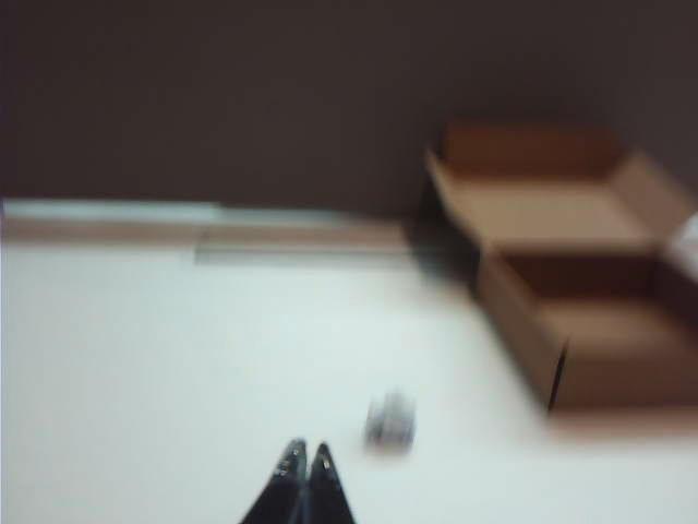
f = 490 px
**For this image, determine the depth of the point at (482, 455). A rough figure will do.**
Approx. 35 cm

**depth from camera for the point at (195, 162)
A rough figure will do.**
Approx. 72 cm

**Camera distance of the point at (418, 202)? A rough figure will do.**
Approx. 75 cm

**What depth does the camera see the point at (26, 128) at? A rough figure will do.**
Approx. 70 cm

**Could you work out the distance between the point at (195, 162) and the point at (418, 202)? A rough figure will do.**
Approx. 33 cm

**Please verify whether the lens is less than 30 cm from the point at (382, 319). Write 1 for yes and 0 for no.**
0

